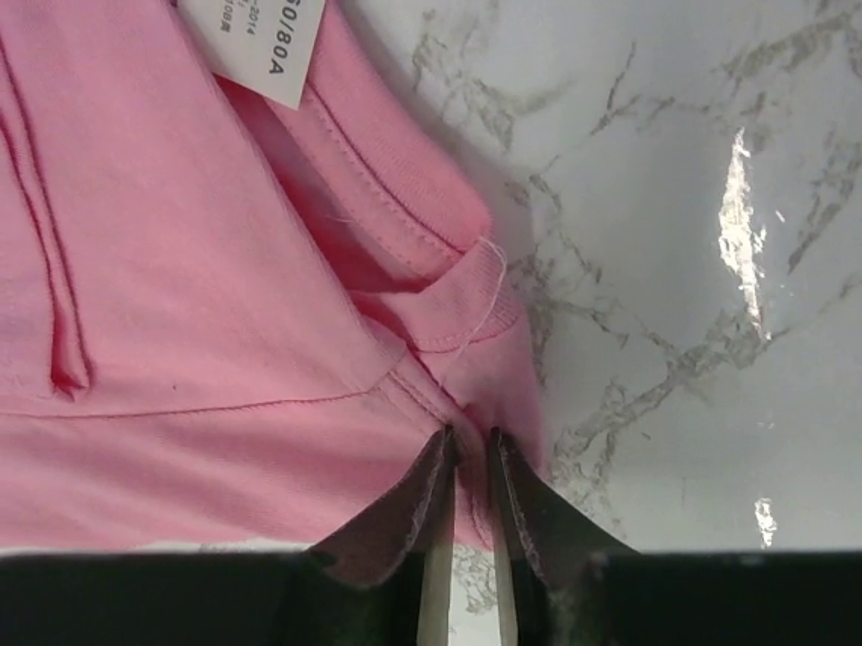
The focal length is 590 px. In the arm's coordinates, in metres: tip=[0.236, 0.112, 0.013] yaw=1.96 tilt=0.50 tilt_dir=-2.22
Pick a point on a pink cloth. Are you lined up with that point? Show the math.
Pink cloth: pixel (246, 283)
Where the gripper would land: (472, 446)
Error right in the picture ≈ -0.055 m
Error up in the picture ≈ 0.040 m
Picture right, in the arm's axes = (cos(yaw), sin(yaw)) = (cos(1.96), sin(1.96)) = (-0.379, 0.925)
Picture up, in the arm's axes = (-sin(yaw), cos(yaw)) = (-0.925, -0.379)
Move = error right × picture right + error up × picture up = -0.055 × (-0.379, 0.925) + 0.040 × (-0.925, -0.379) = (-0.016, -0.066) m
Goal = tip + move = (0.236, 0.112) + (-0.016, -0.066) = (0.220, 0.046) m
Length of the move = √((-0.016)² + (-0.066)²) = 0.068 m
Lined up (within 0.02 m)? 0.068 ≥ 0.02, so no
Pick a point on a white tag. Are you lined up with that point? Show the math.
White tag: pixel (257, 44)
Where the gripper would land: (472, 446)
Error right in the picture ≈ -0.042 m
Error up in the picture ≈ 0.090 m
Picture right, in the arm's axes = (cos(yaw), sin(yaw)) = (cos(1.96), sin(1.96)) = (-0.379, 0.925)
Picture up, in the arm's axes = (-sin(yaw), cos(yaw)) = (-0.925, -0.379)
Move = error right × picture right + error up × picture up = -0.042 × (-0.379, 0.925) + 0.090 × (-0.925, -0.379) = (-0.067, -0.073) m
Goal = tip + move = (0.236, 0.112) + (-0.067, -0.073) = (0.169, 0.039) m
Length of the move = √((-0.067)² + (-0.073)²) = 0.099 m
Lined up (within 0.02 m)? 0.099 ≥ 0.02, so no
